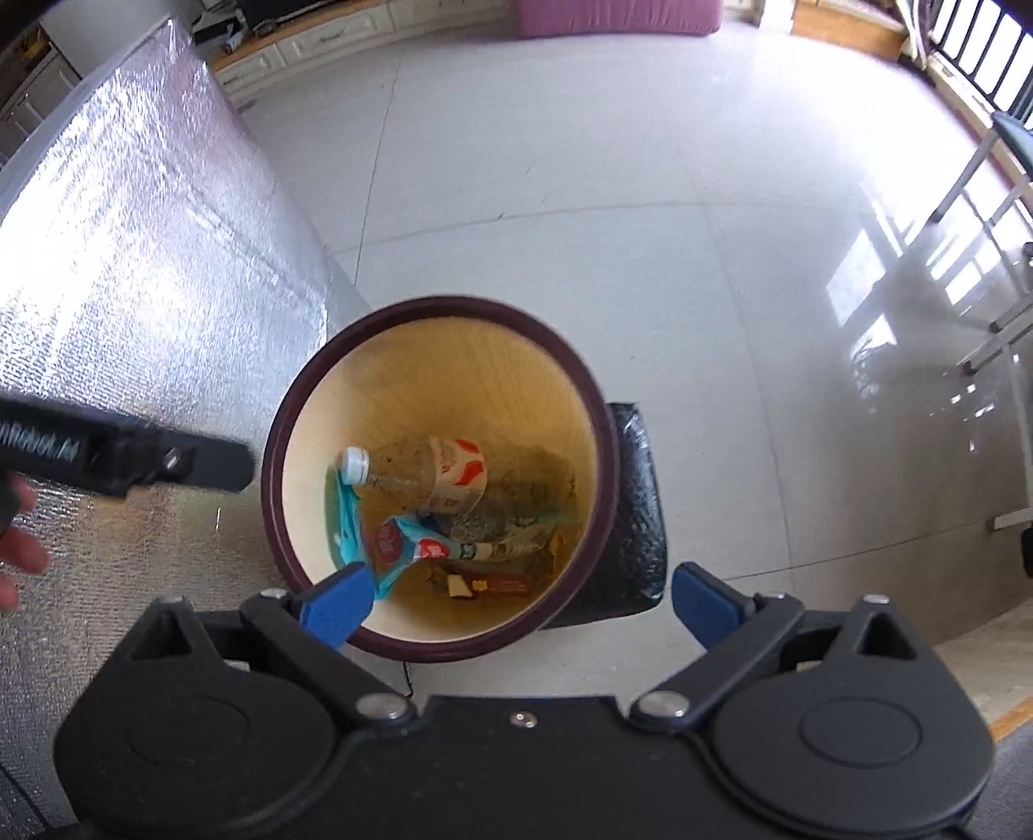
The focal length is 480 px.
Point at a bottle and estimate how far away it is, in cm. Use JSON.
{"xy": [403, 464], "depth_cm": 40.3}
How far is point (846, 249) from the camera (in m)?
0.894
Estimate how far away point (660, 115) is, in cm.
105.9
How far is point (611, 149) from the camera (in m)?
1.031
